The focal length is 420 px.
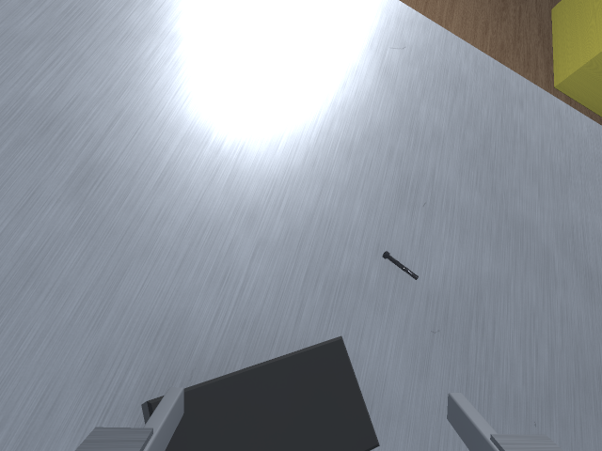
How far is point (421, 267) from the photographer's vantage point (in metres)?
0.266

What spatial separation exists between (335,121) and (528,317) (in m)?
0.185

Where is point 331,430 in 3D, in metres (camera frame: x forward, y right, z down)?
(0.165, 0.012, 0.080)

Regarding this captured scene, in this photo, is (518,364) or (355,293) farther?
(518,364)

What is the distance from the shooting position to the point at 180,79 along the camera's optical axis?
10.00 inches

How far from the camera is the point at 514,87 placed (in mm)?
390

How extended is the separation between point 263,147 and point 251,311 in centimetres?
10.1

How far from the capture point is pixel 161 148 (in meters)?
0.231

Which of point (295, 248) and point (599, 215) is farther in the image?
point (599, 215)

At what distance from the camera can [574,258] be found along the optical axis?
32.5cm

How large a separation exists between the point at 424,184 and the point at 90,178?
0.688ft

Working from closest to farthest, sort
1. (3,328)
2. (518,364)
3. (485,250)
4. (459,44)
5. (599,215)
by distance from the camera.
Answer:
1. (3,328)
2. (518,364)
3. (485,250)
4. (599,215)
5. (459,44)

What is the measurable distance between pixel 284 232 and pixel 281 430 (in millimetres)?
109

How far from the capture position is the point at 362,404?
0.570ft

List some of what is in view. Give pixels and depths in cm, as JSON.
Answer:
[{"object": "block", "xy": [277, 407], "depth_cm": 16.1}, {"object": "bolt", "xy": [399, 265], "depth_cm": 25.6}]

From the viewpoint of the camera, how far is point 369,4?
0.357 m

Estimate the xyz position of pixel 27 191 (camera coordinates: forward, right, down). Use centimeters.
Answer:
(19.7, -12.7, -1.6)

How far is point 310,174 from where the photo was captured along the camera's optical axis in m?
0.262
